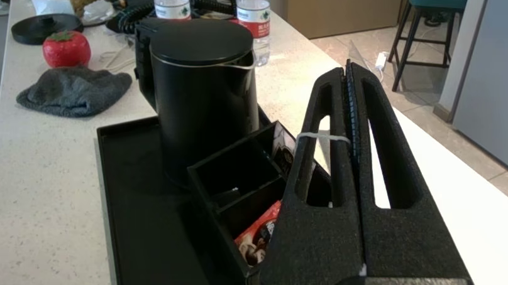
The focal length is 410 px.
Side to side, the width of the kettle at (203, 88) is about 128 mm.
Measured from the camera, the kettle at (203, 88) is 446 mm away.
